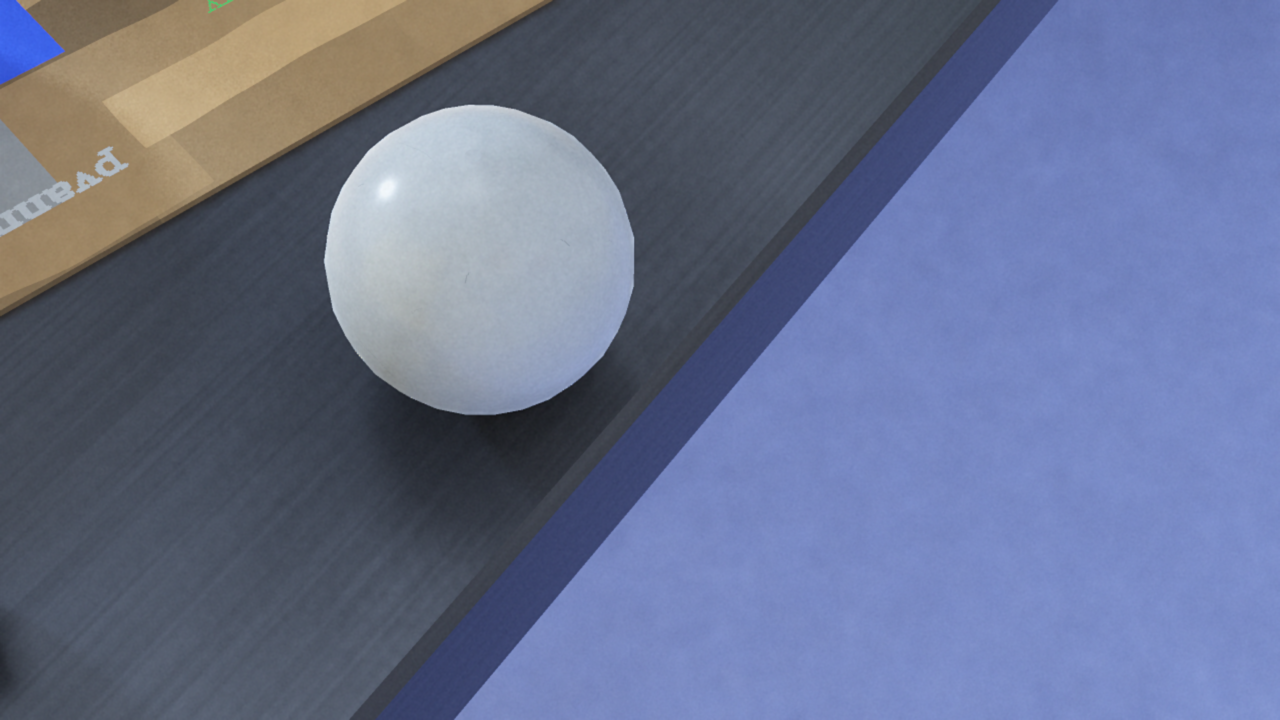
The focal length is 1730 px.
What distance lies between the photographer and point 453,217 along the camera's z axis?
0.723ft

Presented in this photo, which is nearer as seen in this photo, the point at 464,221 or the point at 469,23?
the point at 464,221

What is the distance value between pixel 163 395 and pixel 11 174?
2.03 inches

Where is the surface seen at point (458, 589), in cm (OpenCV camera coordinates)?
(-2.5, 3.1, 23.5)

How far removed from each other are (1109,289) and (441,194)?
1.07 meters

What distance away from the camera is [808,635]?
3.486 feet

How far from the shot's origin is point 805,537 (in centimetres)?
110.3

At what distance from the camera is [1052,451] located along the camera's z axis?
114.6cm

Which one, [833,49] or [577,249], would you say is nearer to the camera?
[577,249]

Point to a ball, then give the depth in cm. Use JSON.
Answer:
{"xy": [480, 259], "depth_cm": 22.0}

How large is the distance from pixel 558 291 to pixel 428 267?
0.056 feet

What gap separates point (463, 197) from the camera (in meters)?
0.22

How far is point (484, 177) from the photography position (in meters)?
0.22

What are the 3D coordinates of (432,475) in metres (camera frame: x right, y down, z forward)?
(-0.029, 0.016, 0.246)

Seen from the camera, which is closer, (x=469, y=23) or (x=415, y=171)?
(x=415, y=171)

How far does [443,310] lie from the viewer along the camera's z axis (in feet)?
0.73

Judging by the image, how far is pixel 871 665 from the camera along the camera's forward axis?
105.2 cm

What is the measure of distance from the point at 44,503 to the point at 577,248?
3.31 inches
